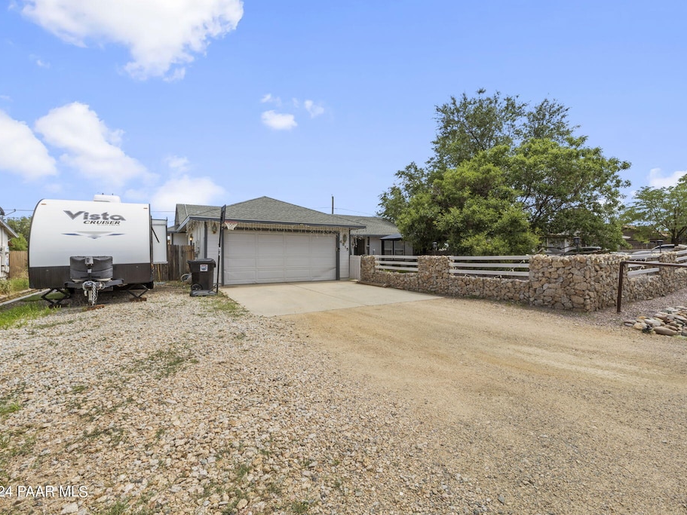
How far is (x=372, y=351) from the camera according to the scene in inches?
199

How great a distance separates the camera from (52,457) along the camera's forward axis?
2.50 m

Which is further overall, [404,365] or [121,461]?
[404,365]

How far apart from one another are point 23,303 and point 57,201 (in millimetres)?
2950

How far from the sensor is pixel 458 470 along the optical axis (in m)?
2.30

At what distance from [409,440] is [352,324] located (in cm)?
421

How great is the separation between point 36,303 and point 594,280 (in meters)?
14.0

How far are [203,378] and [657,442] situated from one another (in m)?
4.25

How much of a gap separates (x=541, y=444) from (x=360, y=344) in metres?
3.10

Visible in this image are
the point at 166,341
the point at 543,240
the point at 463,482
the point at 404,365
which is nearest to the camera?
the point at 463,482

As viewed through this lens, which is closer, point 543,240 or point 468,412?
point 468,412

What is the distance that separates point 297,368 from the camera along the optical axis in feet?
13.9

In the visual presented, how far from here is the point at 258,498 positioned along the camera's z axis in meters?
2.07

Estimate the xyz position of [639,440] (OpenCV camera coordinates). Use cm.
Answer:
(237, 146, 261)

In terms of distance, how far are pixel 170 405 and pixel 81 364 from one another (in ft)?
6.21

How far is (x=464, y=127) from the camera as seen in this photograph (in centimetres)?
2093

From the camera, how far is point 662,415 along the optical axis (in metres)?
3.01

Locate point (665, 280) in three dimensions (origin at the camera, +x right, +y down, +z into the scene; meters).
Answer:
(9.94, 0.72, 10.03)

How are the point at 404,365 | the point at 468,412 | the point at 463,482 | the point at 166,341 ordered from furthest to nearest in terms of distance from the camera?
the point at 166,341 > the point at 404,365 > the point at 468,412 > the point at 463,482

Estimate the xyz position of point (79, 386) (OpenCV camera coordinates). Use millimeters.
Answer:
(-2732, 1340, 3593)

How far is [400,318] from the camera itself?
7.42 meters

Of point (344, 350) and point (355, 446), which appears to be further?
point (344, 350)

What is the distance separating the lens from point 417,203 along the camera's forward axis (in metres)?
14.8
